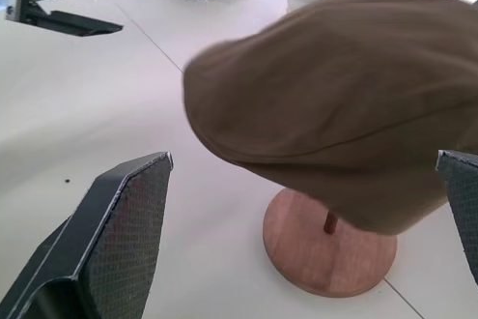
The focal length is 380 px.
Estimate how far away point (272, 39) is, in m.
0.238
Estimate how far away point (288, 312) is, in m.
0.353
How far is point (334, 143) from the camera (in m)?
0.205
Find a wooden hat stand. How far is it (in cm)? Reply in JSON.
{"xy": [331, 258], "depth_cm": 38.2}
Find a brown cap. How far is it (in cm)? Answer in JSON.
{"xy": [337, 103], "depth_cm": 20.3}
